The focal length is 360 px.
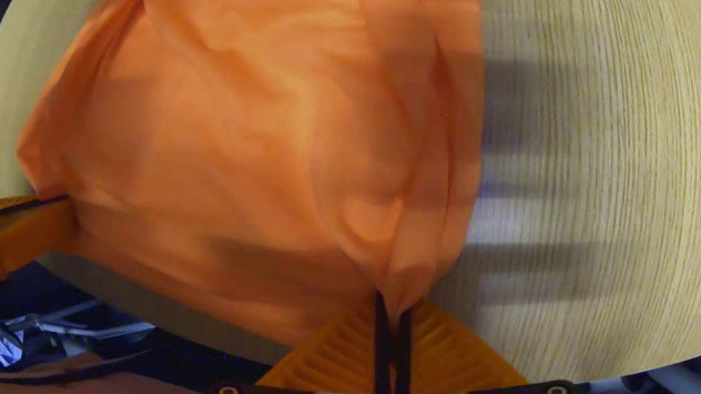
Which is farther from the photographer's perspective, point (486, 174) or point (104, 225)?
point (104, 225)

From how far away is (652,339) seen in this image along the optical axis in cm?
11.6

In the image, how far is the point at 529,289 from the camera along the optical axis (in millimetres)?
132

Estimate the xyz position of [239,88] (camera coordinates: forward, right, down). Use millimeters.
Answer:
(146, -51, -53)

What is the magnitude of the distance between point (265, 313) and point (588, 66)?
194mm

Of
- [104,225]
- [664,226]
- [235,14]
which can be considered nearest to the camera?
[664,226]

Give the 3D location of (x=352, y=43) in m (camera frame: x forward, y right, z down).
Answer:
(0.134, 0.000, -0.071)

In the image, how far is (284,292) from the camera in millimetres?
151

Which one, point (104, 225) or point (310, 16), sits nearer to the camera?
point (310, 16)

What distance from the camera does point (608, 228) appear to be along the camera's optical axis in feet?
0.400

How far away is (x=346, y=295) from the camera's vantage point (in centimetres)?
14.4

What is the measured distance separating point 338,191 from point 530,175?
7.7 centimetres

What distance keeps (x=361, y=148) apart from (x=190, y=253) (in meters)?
0.101

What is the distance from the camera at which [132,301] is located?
7.38 inches

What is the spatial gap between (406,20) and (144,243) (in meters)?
0.177

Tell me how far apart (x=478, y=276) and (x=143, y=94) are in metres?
0.192

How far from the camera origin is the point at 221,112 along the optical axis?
0.149 metres

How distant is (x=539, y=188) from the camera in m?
0.129

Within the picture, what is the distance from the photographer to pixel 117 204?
0.171m

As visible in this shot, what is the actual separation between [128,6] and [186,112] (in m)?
0.102

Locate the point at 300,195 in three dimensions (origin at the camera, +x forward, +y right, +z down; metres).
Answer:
(0.143, -0.020, 0.000)

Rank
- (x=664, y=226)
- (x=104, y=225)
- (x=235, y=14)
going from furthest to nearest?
(x=104, y=225) > (x=235, y=14) > (x=664, y=226)

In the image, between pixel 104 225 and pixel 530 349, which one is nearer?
pixel 530 349
